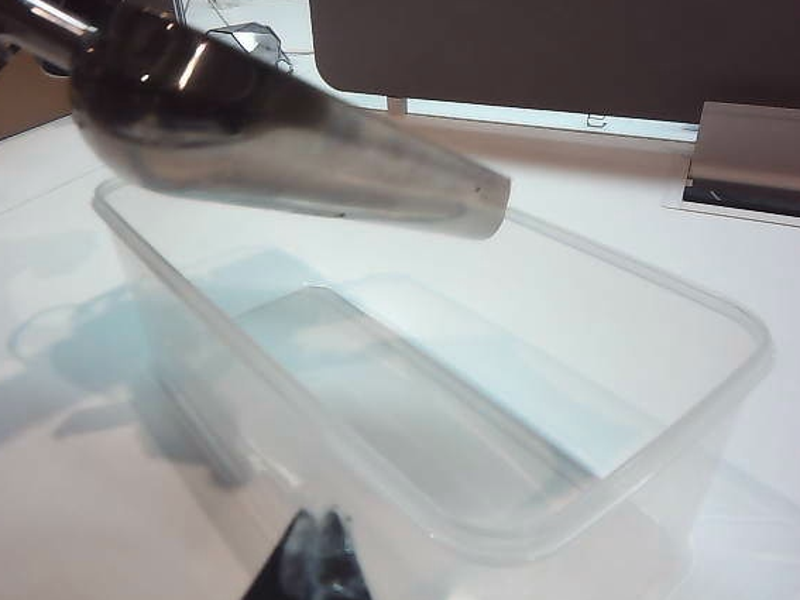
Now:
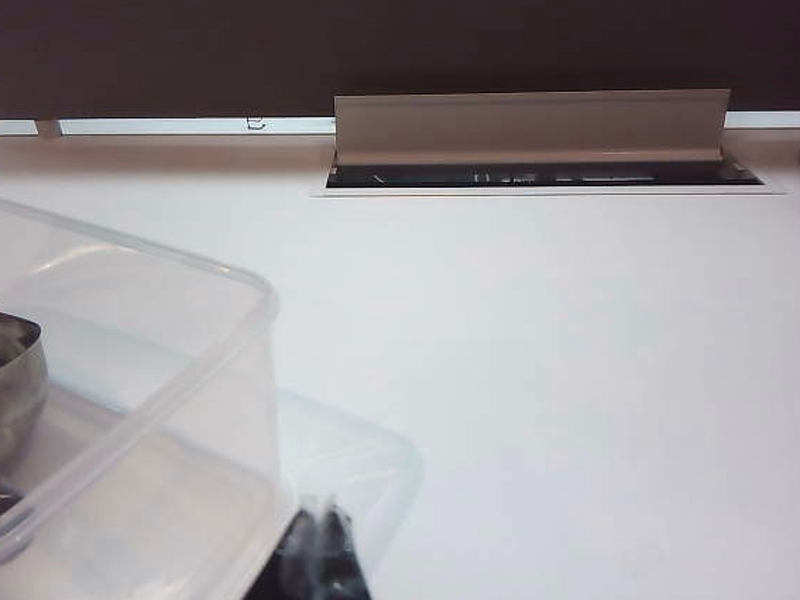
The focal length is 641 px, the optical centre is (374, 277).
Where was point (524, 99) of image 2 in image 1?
out of view
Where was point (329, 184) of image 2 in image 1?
[686, 197]
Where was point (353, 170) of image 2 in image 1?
[713, 185]
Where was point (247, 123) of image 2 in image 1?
[587, 120]
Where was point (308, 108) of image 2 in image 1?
[671, 111]
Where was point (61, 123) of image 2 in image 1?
[409, 102]
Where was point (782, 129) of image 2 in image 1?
out of view
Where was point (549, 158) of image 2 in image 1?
out of view
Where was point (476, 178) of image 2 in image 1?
out of view
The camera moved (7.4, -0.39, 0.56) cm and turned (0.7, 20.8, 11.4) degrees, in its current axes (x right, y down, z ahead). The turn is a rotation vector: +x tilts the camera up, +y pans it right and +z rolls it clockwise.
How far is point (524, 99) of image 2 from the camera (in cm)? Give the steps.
In image 1: out of view, so can't triangulate
Estimated depth ~ 59.2 cm
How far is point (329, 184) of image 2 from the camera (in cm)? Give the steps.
In image 1: (686, 197)
Lens distortion: small
With the camera's turn undone = (686, 197) rotated by (-0.7, -20.8, -11.4) degrees = (414, 180)
Parallax in x = 414 - 329 = 85 px
Pixels from centre = 414 - 374 = 40 px
Depth = (focal length * move right - pixels from centre * move ahead) / parallax = (641 * 7.4 - 40 * 0.56) / 85 = (4743.4 - 22.4) / 85 = 4721 / 85 = 55.5 cm
